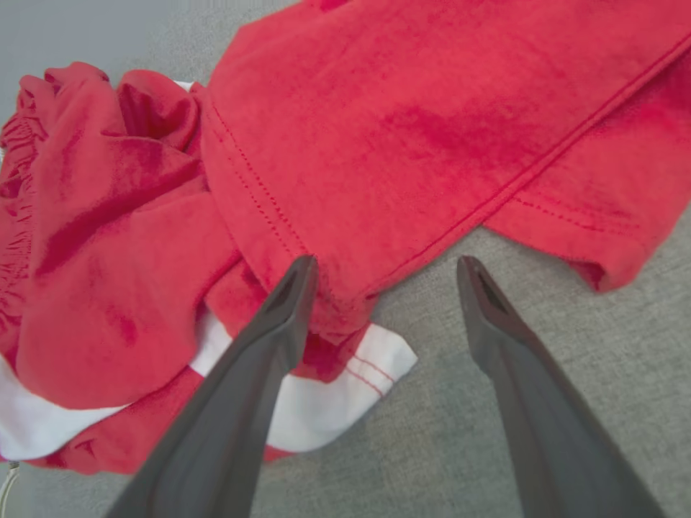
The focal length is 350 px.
(1) Report the depth value at the garment at pixel (384, 129). Report lengths in metres.
Solution: around 0.119 m
(2) distance pixel (525, 297) and pixel (651, 50)
Report lengths in metres.
Solution: around 0.084 m
(3) Estimate depth: pixel (338, 442). Report lengths in metres.
Solution: around 0.124 m
(4) Say the depth of pixel (61, 262). Report lengths in metres.
Solution: around 0.156 m
